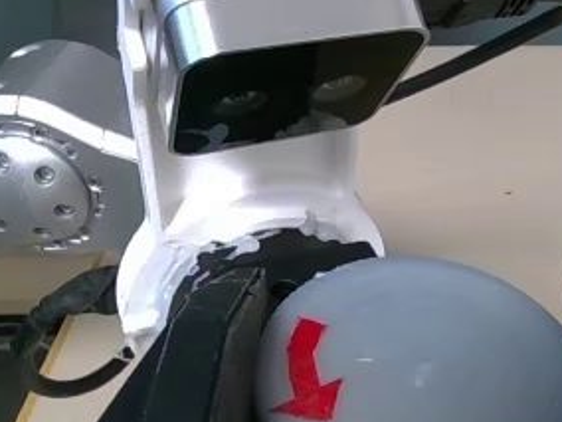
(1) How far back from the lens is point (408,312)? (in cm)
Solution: 11.1
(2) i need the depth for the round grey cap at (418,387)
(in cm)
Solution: 10.1
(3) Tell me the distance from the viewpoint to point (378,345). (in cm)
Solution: 10.6
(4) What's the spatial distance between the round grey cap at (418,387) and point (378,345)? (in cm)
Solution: 0.9
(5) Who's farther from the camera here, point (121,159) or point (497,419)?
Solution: point (121,159)
